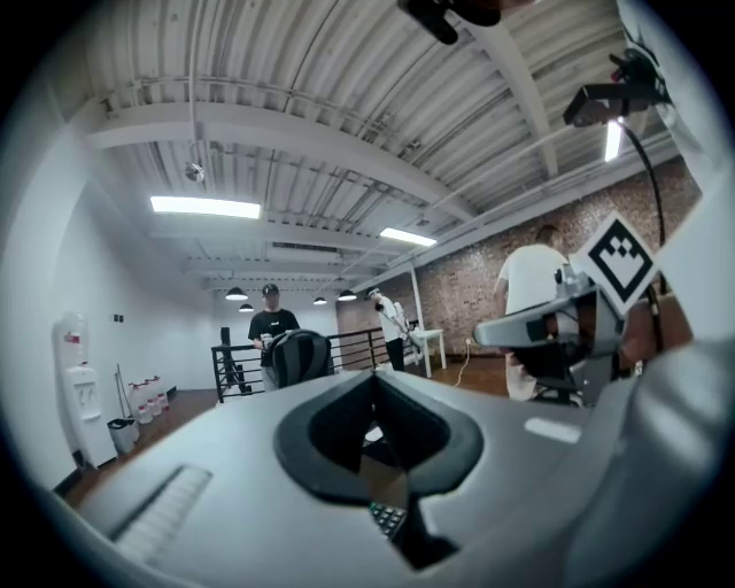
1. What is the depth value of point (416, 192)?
1949 mm
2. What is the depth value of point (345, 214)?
2770 mm
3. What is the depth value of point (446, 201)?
2190 mm
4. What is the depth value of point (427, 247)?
3889 mm
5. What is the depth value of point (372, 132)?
1413 mm
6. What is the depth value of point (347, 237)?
3352 mm
